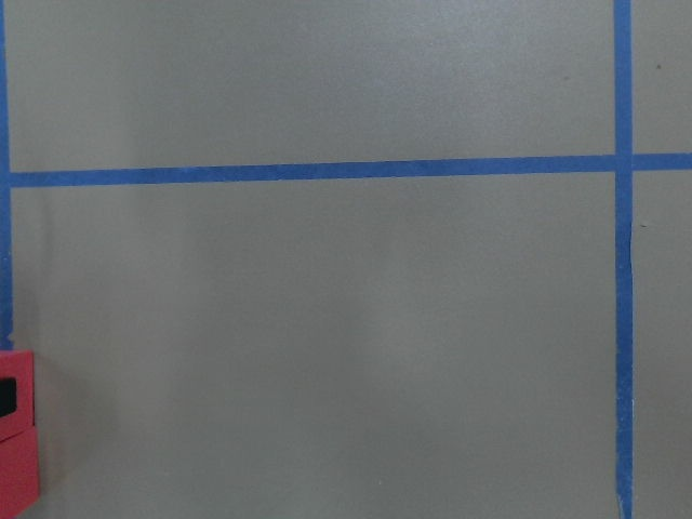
> What's the z-distance of the point at (649, 290) from the camera in cm?
29.9 cm
> Find the distance between the point at (622, 364) and the camera. Measure in cm.
30.1 cm
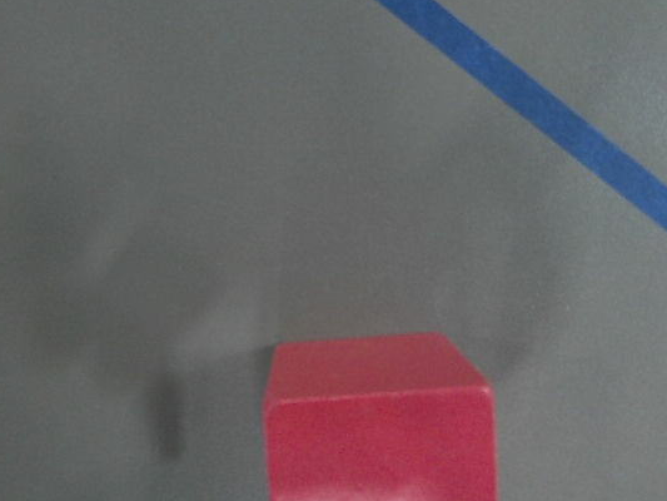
> What's the z-distance of the point at (274, 356) from the camera in cm?
15.6 cm
> Find the distance between the point at (608, 450) and the camera. Measure in cm.
17.6 cm
